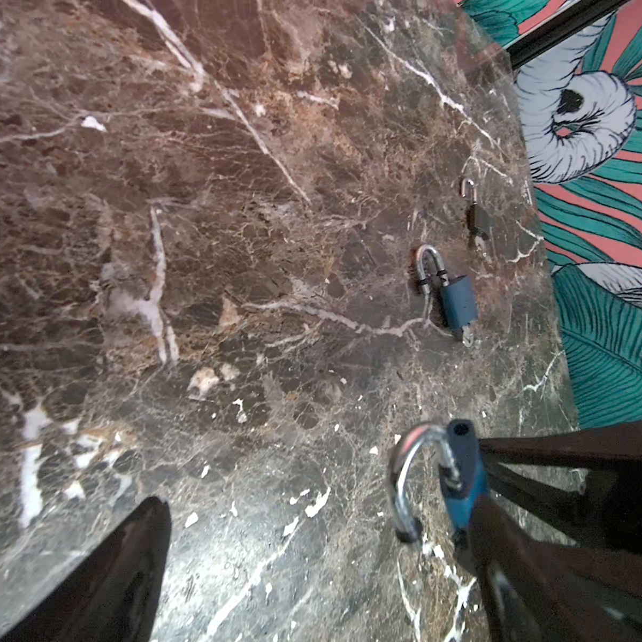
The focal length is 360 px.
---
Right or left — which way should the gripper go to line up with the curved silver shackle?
right
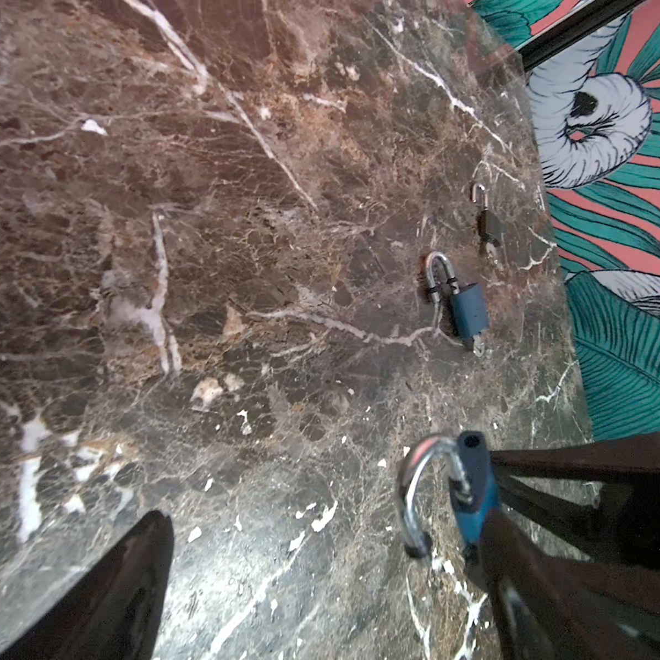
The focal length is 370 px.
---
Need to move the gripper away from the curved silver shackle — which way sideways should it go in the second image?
left
